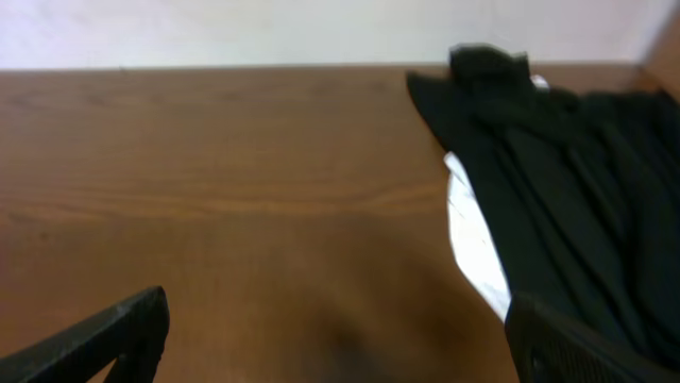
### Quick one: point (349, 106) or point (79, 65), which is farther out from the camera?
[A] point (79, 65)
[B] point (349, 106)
A

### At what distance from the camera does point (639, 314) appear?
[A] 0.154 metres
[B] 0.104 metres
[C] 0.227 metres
C

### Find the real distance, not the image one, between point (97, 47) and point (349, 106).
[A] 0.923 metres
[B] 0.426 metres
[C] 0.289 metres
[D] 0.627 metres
B

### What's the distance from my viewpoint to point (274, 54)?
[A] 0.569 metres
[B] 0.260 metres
A

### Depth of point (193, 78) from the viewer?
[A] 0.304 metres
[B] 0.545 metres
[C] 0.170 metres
B

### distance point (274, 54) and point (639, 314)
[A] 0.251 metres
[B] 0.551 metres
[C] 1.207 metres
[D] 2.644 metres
B

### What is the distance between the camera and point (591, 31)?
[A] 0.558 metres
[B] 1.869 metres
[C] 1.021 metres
A

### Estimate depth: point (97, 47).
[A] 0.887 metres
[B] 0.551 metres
B

